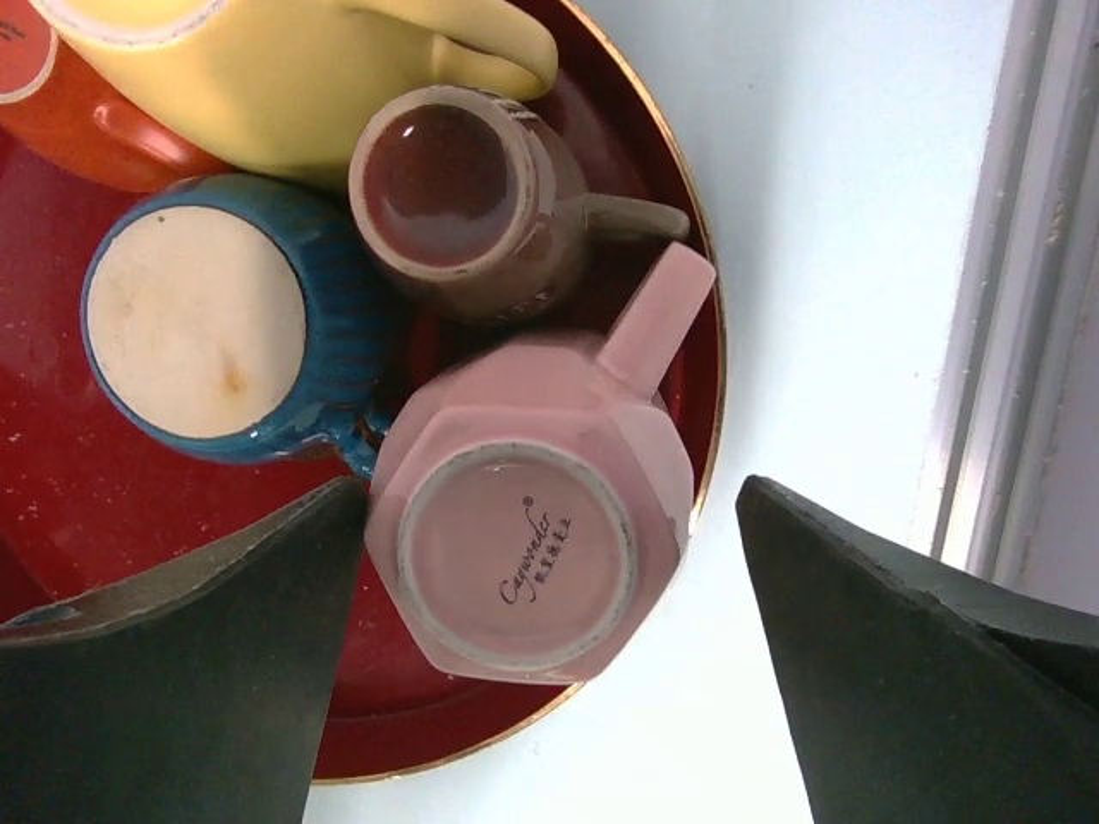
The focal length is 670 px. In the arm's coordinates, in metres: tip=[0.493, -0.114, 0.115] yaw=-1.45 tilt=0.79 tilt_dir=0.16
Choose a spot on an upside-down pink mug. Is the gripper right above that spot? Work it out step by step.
Upside-down pink mug: pixel (516, 558)
Going straight down, the gripper lands at: (551, 491)
Offset right in the picture: about -0.005 m
Offset up in the picture: about -0.008 m
Picture right, in the arm's axes = (cos(yaw), sin(yaw)) = (cos(-1.45), sin(-1.45)) = (0.121, -0.993)
Picture up, in the arm's axes = (-sin(yaw), cos(yaw)) = (0.993, 0.121)
Move = offset right * picture right + offset up * picture up = -0.005 * (0.121, -0.993) + (-0.008) * (0.993, 0.121) = (-0.009, 0.004) m
Goal = tip + move = (0.493, -0.114) + (-0.009, 0.004) = (0.484, -0.110) m
Length of the move = sqrt((-0.009)^2 + 0.004^2) = 0.010 m
Lined up (within 0.02 m)? 0.010 < 0.02, so yes
